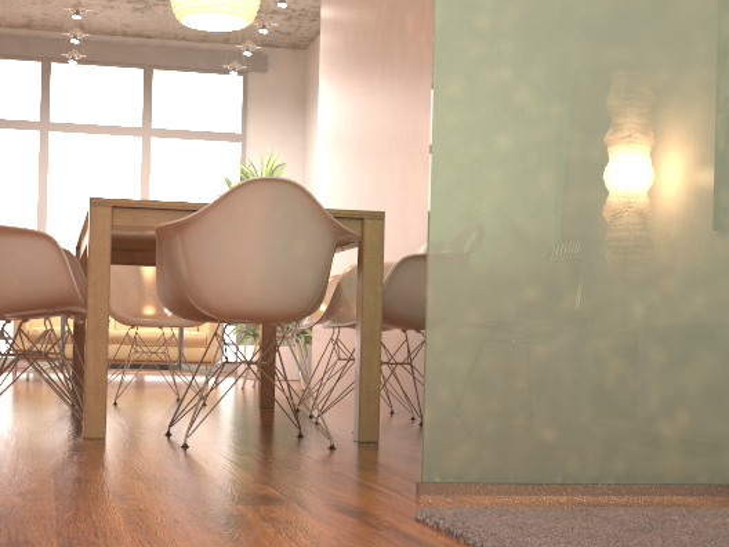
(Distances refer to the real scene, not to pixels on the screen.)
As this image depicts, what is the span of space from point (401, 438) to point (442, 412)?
5.56 ft

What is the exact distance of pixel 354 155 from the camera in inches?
302

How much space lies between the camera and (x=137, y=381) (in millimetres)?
9536

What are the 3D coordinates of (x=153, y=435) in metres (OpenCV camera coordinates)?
(-0.74, 0.57, 4.24)

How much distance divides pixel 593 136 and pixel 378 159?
13.7 ft

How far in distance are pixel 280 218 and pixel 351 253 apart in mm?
3753

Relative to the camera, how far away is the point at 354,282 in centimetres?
527

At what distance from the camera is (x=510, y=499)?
9.08 ft

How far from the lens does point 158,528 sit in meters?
2.15

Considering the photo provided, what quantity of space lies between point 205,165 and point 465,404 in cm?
993

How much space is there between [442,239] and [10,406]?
3.48 m

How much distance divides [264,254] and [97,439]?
2.76ft

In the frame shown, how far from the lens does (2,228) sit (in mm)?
4033

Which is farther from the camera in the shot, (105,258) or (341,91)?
(341,91)

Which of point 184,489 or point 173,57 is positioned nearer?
point 184,489

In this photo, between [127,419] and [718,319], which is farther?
[127,419]

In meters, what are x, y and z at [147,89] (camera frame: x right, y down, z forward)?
(-2.21, -1.87, 12.36)

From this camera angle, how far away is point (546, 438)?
2.88m

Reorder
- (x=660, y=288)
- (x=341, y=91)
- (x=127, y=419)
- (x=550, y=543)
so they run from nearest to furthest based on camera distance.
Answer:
(x=550, y=543) < (x=660, y=288) < (x=127, y=419) < (x=341, y=91)

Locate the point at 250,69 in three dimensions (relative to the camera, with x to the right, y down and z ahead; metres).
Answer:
(-1.18, -2.09, 12.61)

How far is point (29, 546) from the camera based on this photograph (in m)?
1.92

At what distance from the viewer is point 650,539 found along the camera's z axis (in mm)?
2090

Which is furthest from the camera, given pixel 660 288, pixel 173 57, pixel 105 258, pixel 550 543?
pixel 173 57
